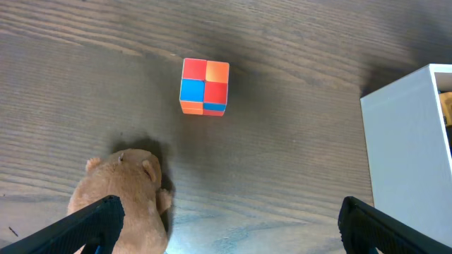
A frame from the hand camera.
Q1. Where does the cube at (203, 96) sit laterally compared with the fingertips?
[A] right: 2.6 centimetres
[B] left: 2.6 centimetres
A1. [B] left: 2.6 centimetres

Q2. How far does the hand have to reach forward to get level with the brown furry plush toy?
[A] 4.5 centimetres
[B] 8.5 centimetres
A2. [B] 8.5 centimetres

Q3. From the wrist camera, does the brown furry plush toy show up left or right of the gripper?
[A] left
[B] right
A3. [A] left

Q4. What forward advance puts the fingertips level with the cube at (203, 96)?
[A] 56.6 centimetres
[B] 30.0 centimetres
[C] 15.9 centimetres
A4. [C] 15.9 centimetres

